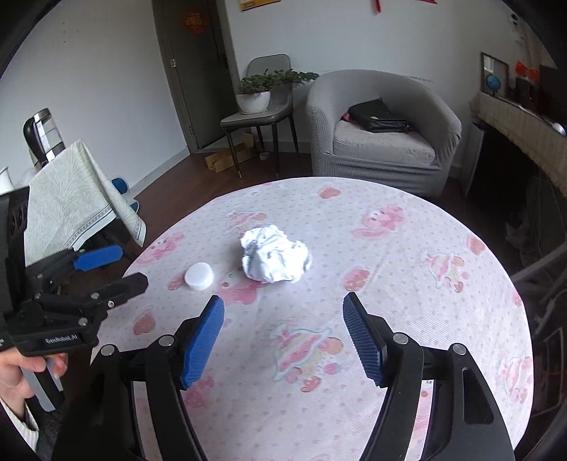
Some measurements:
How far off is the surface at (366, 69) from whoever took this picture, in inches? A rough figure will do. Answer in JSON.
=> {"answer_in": 39}
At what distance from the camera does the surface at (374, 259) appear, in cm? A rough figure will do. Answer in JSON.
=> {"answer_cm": 20}
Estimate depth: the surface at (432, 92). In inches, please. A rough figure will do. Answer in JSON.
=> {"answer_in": 29}
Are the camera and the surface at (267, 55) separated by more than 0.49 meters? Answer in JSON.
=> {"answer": true}
